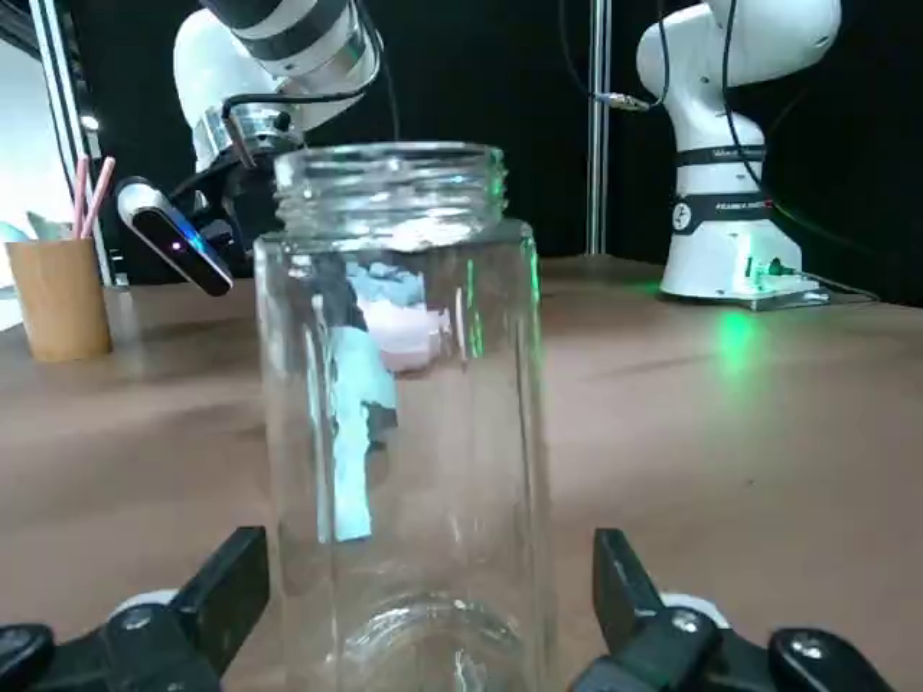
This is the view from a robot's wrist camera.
To face the jar seen at (x=397, y=417) head-on, the hand should translate 0.6 cm to the left and 4.1 cm up.
